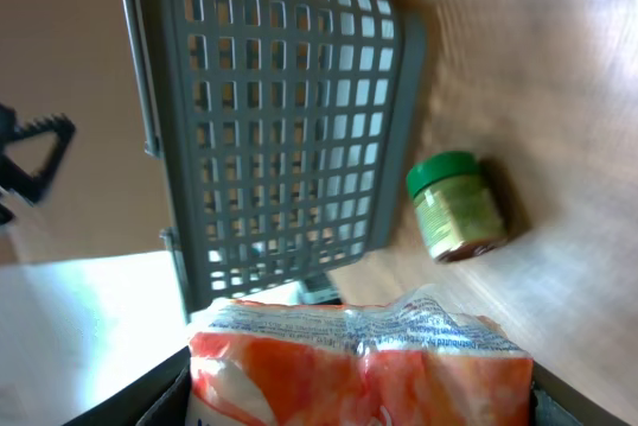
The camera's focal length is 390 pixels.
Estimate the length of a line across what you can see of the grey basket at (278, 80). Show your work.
Real size ≈ 27.0 cm
Edge pixels: (154, 156), (409, 117)
Size in the image = √((409 − 154)² + (156 − 117)²) = 258 px
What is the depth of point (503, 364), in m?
0.068
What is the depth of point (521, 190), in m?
0.314
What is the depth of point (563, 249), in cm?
28.2
